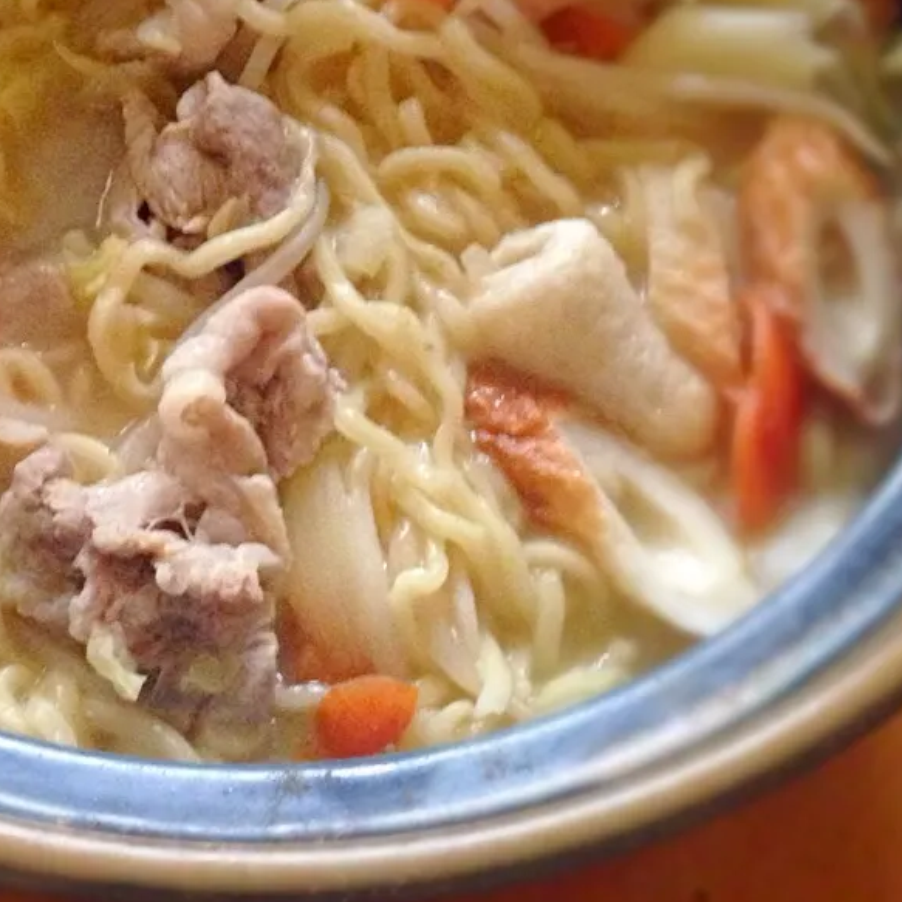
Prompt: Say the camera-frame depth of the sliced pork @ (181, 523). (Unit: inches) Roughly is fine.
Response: 13 inches

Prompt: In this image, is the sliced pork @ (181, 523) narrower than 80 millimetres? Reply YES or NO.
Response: YES

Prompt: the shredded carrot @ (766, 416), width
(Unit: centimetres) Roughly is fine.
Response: 1 centimetre

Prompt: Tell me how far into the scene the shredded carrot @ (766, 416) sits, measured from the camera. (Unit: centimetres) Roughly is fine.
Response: 36 centimetres

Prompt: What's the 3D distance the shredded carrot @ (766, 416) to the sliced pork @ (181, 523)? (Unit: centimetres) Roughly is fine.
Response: 10 centimetres

